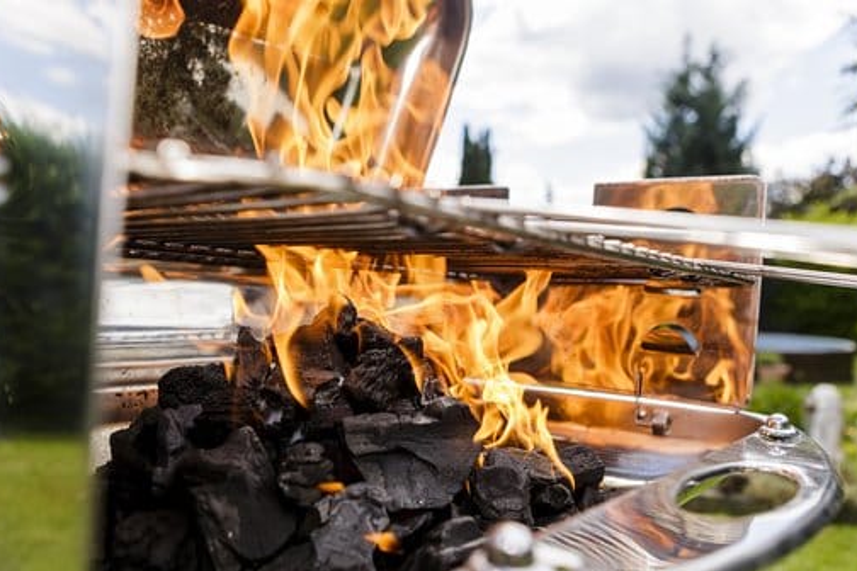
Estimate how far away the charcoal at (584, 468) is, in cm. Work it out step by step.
Edges: (580, 444), (580, 493)
Real span ~ 2.8 cm
Apparent span = 493 - 444 = 49 px
Focal length ~ 800 px
Depth = focal length * real span / apparent span = 800 * 2.8 / 49 = 45.7 cm
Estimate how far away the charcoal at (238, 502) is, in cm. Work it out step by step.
Edges: (217, 446), (266, 558)
Real span ~ 5.4 cm
Apparent span = sqrt((266 - 217)**2 + (558 - 446)**2) = 122 px
Depth = focal length * real span / apparent span = 800 * 5.4 / 122 = 35.4 cm
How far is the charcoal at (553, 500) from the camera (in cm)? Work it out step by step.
Edges: (531, 500), (575, 500)
Real span ~ 2.3 cm
Apparent span = 575 - 531 = 44 px
Depth = focal length * real span / apparent span = 800 * 2.3 / 44 = 41.8 cm
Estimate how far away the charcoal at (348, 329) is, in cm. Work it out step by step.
Edges: (347, 301), (349, 364)
Real span ~ 4.0 cm
Apparent span = sqrt((349 - 347)**2 + (364 - 301)**2) = 63 px
Depth = focal length * real span / apparent span = 800 * 4.0 / 63 = 50.8 cm
